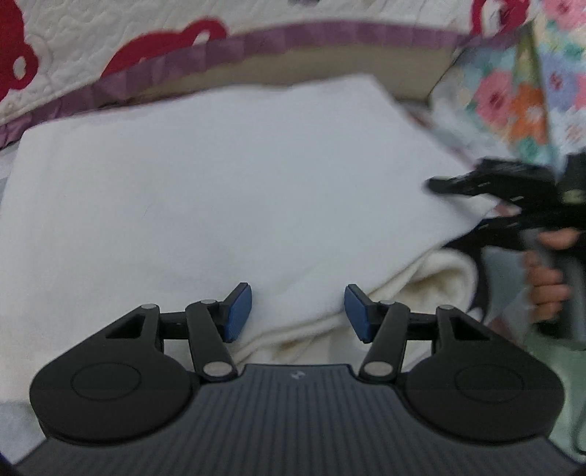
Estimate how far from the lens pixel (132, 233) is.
18.1 cm
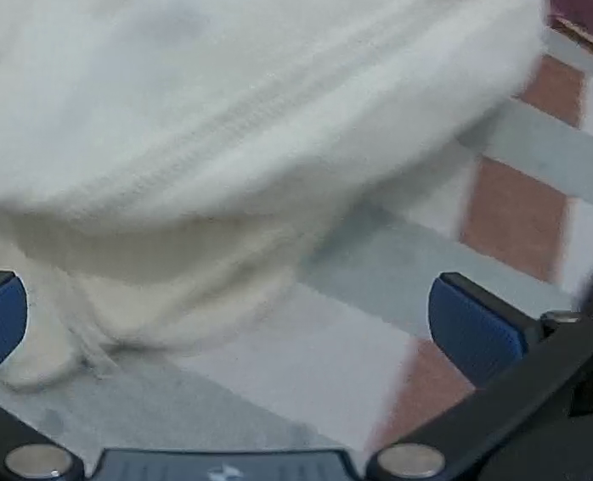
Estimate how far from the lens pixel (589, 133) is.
41.4 cm
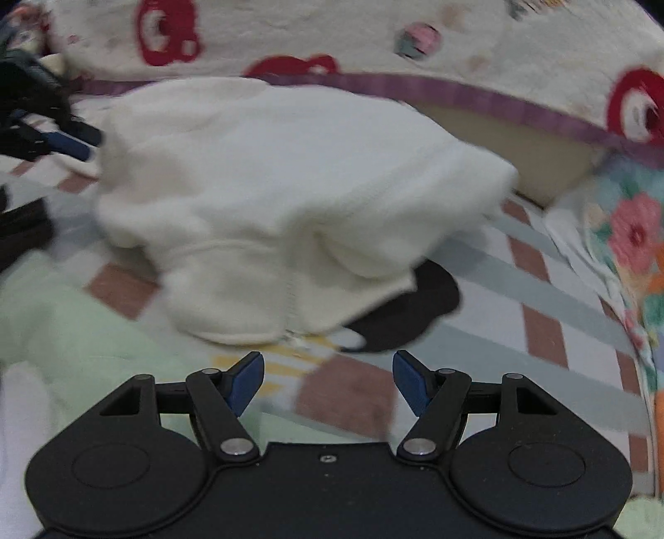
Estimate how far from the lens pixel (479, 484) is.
4.3 cm
